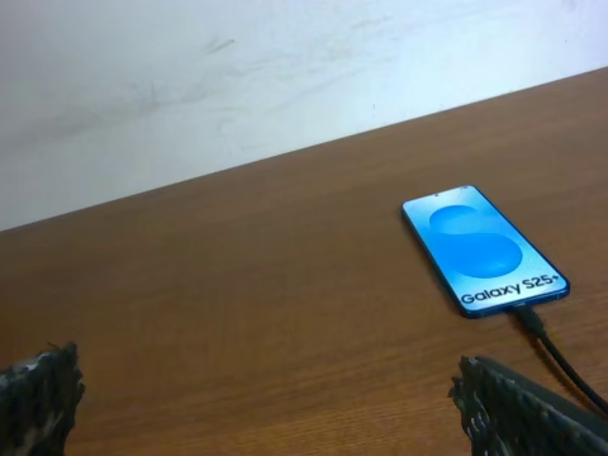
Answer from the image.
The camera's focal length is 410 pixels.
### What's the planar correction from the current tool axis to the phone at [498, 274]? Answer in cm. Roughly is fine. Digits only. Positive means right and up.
(17, -10)

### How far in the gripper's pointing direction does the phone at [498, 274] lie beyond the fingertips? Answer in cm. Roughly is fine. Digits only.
19

